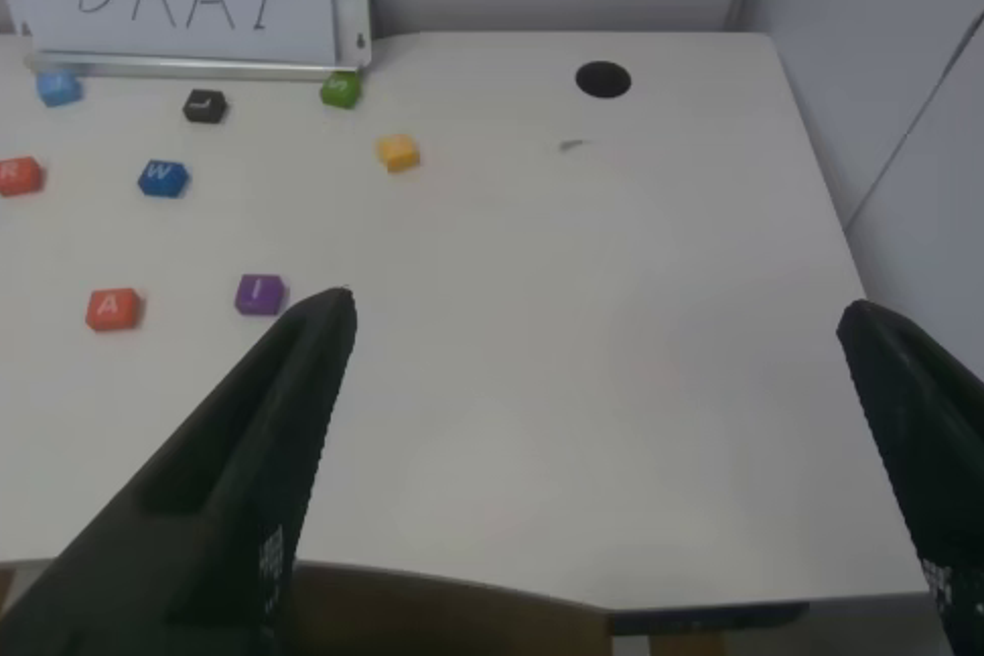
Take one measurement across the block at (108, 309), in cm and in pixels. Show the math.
Real span ≈ 3.6 cm
Opposite edges: (88, 309), (138, 309)
Span in the image = 138 − 88 = 50 px
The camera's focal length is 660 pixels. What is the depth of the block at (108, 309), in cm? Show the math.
Depth = focal length × real span ÷ span in the image = 660 × 3.6 ÷ 50 = 47.5 cm
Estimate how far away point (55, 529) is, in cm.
43.1
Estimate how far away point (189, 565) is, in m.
0.07
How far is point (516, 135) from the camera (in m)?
0.64
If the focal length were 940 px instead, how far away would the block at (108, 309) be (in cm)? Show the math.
Depth = focal length × real span ÷ span in the image = 940 × 3.6 ÷ 50 = 67.7 cm
